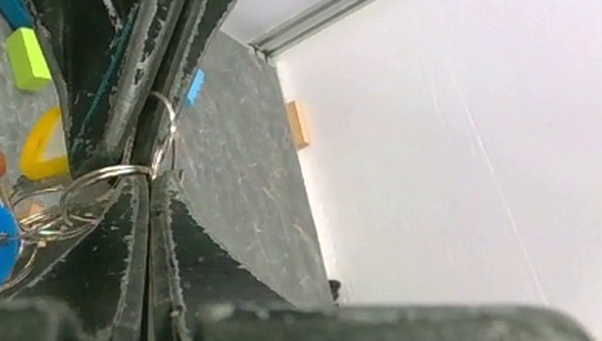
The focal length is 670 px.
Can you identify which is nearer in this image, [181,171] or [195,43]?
[195,43]

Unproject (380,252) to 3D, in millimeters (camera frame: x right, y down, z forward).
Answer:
(97, 106, 927)

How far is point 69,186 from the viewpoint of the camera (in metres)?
0.148

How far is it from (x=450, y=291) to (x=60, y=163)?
755 mm

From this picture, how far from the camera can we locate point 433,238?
89.6cm

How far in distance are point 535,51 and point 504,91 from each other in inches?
2.39

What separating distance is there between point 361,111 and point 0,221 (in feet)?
2.813

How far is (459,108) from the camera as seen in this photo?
3.022 ft

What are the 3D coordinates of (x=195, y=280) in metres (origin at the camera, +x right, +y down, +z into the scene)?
(-0.014, 0.014, 0.085)

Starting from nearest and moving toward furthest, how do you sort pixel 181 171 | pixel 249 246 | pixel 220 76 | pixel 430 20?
pixel 181 171 → pixel 249 246 → pixel 220 76 → pixel 430 20

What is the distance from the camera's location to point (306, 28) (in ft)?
3.480

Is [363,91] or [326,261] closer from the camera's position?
[326,261]

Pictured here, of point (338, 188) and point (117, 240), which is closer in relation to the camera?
point (117, 240)

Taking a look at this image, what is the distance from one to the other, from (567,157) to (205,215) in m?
0.425

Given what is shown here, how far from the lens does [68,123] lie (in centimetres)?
15.4

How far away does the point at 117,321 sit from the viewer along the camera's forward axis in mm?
69

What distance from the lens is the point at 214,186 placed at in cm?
76.2

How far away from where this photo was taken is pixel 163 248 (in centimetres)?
9.7

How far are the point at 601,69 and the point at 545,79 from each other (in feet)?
0.189

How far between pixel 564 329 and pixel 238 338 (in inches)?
0.65

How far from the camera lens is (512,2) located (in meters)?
0.921

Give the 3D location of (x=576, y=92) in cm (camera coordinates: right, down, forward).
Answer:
(31.4, -9.4, 85.4)

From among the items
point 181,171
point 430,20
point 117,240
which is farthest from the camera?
point 430,20
